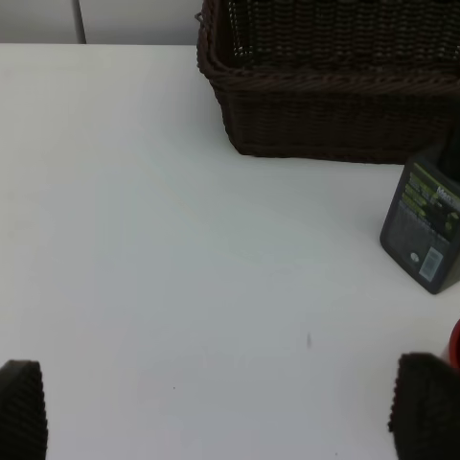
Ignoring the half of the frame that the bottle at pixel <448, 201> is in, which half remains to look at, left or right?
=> left
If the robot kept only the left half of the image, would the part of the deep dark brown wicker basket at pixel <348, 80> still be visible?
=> no
